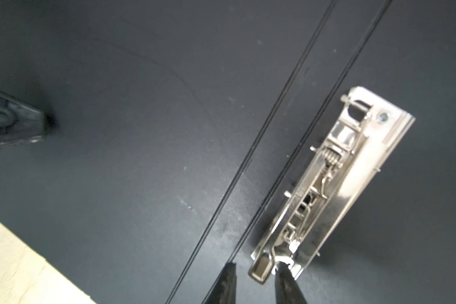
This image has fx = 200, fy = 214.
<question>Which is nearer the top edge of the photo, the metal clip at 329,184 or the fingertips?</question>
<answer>The metal clip at 329,184 is nearer the top of the photo than the fingertips.</answer>
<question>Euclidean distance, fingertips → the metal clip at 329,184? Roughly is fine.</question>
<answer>It measures 0.06 m.</answer>
